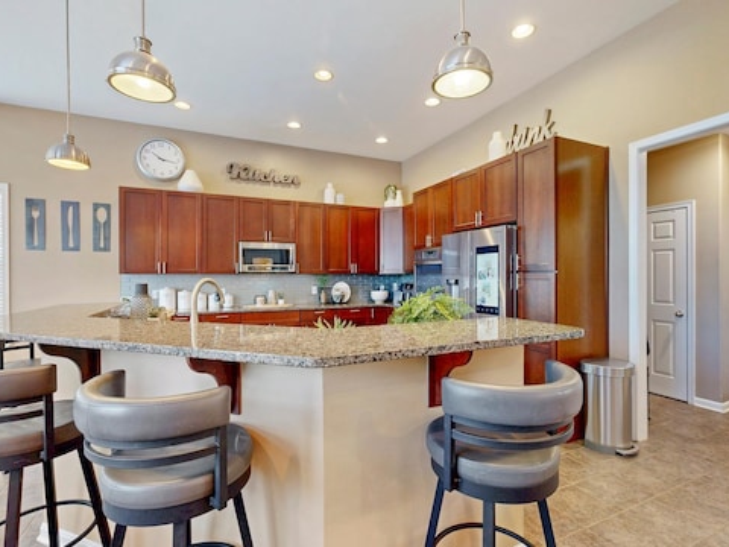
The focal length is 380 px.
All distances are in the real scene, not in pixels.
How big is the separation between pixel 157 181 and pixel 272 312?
2.16 meters

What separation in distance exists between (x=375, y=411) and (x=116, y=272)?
4.40 meters

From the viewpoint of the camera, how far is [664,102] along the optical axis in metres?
2.70

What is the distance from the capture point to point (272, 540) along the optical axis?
142 cm

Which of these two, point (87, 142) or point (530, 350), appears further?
point (87, 142)

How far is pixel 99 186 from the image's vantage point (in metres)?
4.51

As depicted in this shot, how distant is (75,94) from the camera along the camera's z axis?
390 centimetres

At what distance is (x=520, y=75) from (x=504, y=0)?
1065 millimetres

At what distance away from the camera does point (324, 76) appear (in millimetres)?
3534

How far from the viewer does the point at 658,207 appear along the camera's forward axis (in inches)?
163

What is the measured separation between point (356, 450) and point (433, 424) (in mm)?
310

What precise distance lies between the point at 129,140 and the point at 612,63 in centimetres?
509

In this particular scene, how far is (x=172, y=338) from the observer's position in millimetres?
1439

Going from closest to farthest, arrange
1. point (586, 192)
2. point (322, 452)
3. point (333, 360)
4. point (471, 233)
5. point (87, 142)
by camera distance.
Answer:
point (333, 360) < point (322, 452) < point (586, 192) < point (471, 233) < point (87, 142)

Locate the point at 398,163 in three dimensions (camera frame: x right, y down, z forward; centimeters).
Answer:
(56, -180, 618)

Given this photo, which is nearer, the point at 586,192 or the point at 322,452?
the point at 322,452

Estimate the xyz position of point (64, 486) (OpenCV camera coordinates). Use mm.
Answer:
(-1471, 1049, 1896)

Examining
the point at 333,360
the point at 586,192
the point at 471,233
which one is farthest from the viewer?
the point at 471,233

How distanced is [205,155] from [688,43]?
16.2ft

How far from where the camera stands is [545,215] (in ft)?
9.60

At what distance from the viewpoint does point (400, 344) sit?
49.5 inches

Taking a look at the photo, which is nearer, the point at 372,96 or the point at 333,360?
the point at 333,360

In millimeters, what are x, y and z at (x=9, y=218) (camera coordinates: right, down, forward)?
(-3828, -599, 4184)
